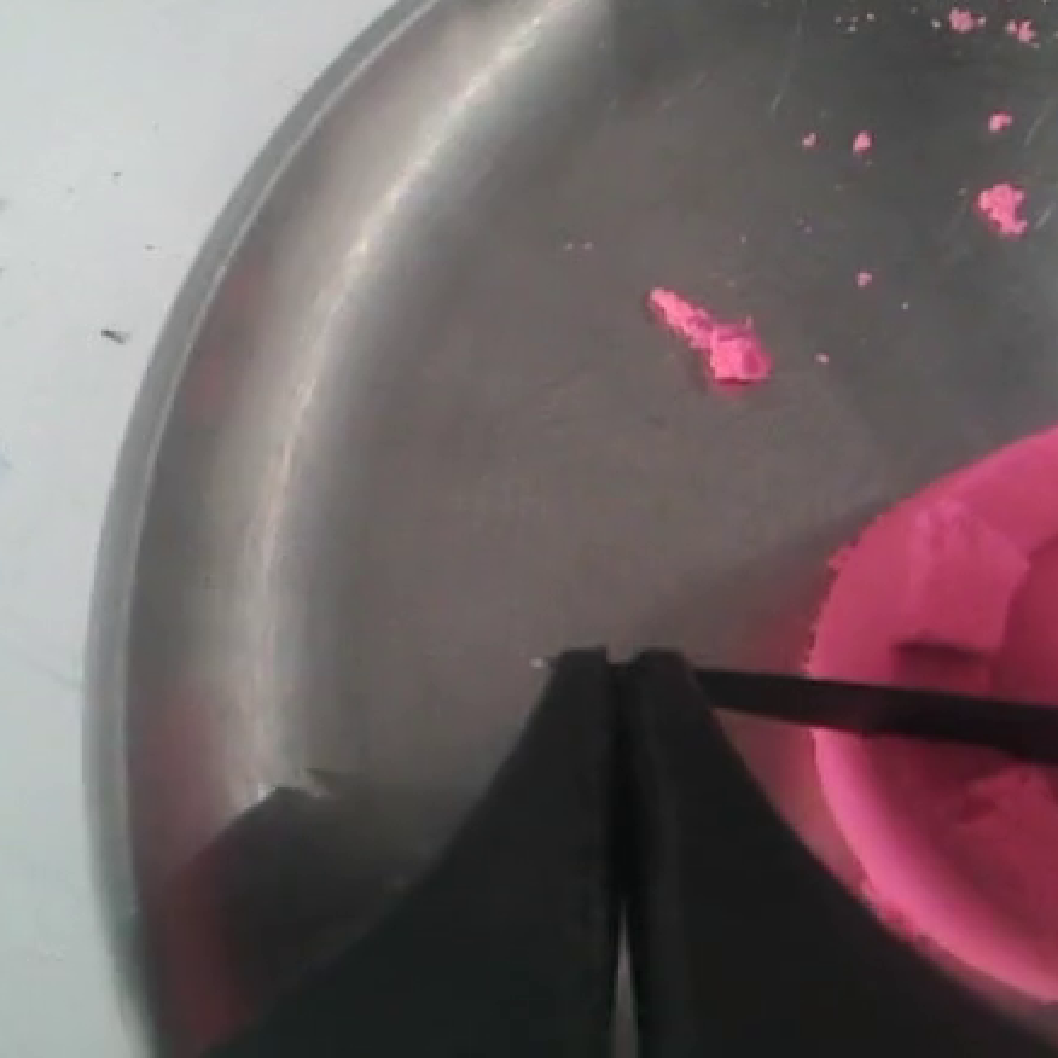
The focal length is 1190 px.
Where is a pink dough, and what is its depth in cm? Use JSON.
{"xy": [733, 351], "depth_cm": 16.6}
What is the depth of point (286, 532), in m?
0.144
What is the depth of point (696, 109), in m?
0.181
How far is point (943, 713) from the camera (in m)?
0.124
